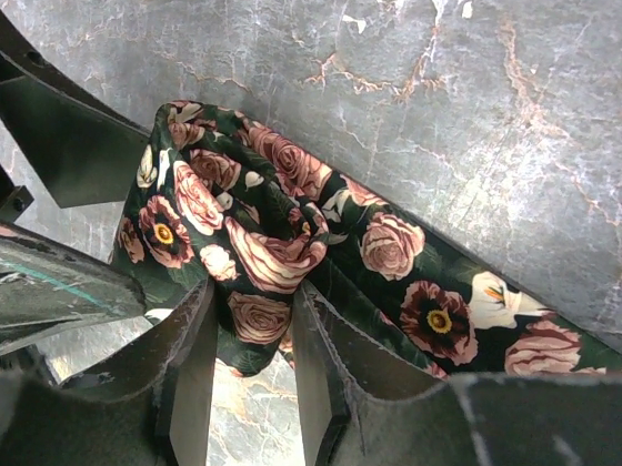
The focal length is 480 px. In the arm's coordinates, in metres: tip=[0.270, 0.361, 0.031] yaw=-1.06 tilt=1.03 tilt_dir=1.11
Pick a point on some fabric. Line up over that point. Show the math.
Fabric: at (247, 214)
Spot straight below the gripper: (254, 289)
Error right in the image ≈ 0.005 m
Error up in the image ≈ 0.023 m
Image right, in the arm's axes = (cos(yaw), sin(yaw)) = (cos(-1.06), sin(-1.06)) = (0.489, -0.872)
Image up, in the arm's axes = (-sin(yaw), cos(yaw)) = (0.872, 0.489)
Move = error right * image right + error up * image up = 0.005 * (0.489, -0.872) + 0.023 * (0.872, 0.489) = (0.023, 0.007) m
Target = tip + move = (0.270, 0.361) + (0.023, 0.007) = (0.293, 0.368) m
Distance to move = sqrt(0.023^2 + 0.007^2) = 0.024 m
Lined up already (within 0.02 m)? 0.024 >= 0.02, so no
